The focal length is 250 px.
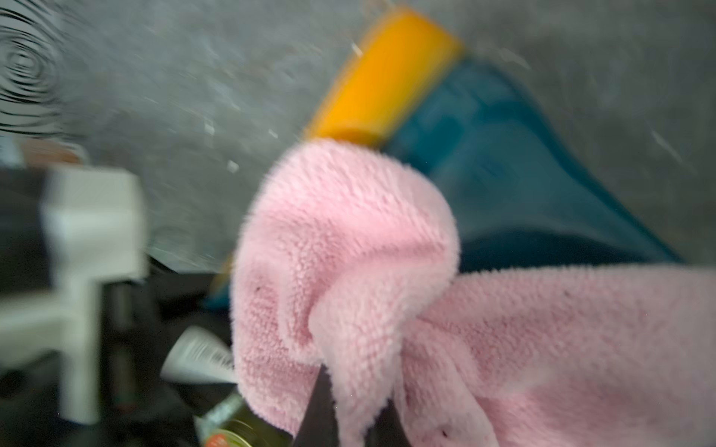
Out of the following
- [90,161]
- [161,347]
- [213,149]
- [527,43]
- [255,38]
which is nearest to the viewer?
[161,347]

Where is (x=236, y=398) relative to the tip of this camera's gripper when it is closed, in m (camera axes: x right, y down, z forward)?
(-0.099, 0.083, 0.111)

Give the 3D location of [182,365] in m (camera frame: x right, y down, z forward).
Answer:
(-0.080, 0.063, 0.119)

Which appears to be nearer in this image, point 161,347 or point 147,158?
point 161,347

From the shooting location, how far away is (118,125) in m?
0.316

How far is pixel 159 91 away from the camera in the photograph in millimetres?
277

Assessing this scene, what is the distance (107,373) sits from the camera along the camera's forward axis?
0.109 metres

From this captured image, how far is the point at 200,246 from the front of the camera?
27.4 cm

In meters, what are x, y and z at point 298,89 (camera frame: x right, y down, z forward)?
(-0.042, -0.102, 0.204)

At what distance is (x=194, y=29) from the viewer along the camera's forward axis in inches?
9.65

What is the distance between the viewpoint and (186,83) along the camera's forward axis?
0.258 metres

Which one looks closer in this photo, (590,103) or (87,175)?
(87,175)

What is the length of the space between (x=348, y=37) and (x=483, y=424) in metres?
0.215

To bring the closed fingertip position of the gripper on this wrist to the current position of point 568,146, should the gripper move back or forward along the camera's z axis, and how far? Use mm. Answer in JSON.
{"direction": "forward", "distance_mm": 43}

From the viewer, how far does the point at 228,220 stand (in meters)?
0.252

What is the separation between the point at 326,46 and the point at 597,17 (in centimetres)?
16.0

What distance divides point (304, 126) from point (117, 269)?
0.505ft

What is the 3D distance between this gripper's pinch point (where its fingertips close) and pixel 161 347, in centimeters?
9.8

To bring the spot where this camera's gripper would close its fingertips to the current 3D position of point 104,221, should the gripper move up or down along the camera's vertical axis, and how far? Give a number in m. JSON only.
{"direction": "up", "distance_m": 0.051}

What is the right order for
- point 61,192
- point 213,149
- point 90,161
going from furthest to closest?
point 90,161 → point 213,149 → point 61,192

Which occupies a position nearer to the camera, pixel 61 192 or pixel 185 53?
pixel 61 192

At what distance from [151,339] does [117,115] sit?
0.331 meters

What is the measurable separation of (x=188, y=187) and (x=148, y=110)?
0.104 metres

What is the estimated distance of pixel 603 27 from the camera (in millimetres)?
128

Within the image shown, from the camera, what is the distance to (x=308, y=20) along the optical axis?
194mm

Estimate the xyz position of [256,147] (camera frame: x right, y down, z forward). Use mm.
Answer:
(-86, -64, 228)

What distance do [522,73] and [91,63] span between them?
48.9cm
